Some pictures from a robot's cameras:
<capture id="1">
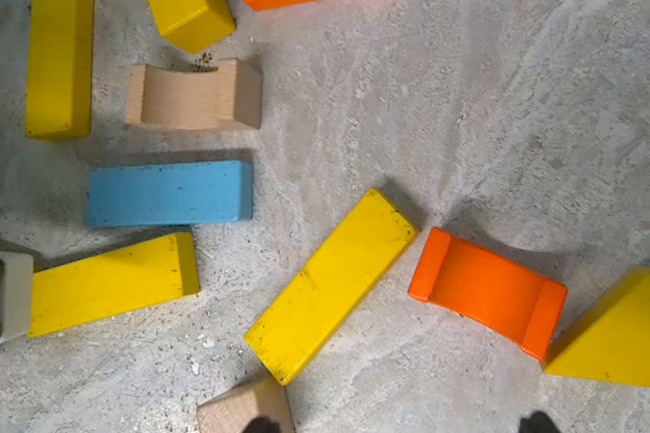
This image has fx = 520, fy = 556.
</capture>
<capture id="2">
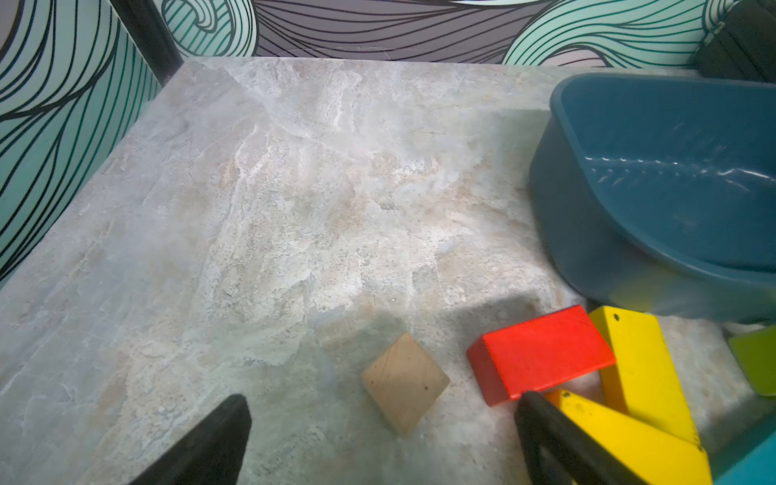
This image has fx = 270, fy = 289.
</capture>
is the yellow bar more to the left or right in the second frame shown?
right
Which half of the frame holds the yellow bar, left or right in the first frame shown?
left
